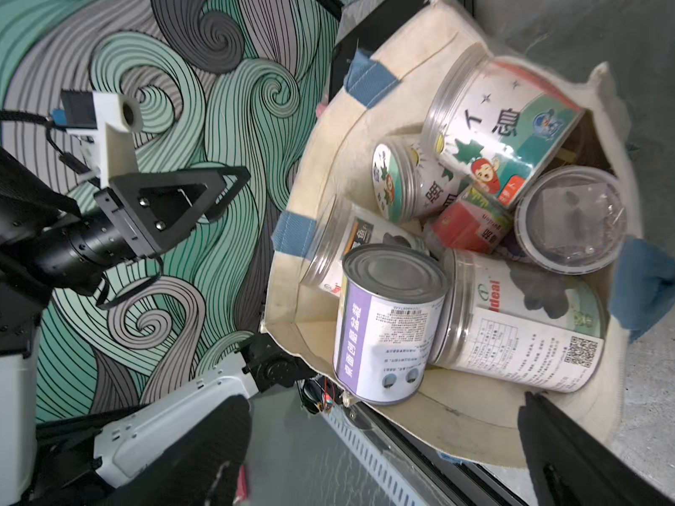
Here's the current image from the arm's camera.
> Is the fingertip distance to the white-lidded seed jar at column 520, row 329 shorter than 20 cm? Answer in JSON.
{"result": true}
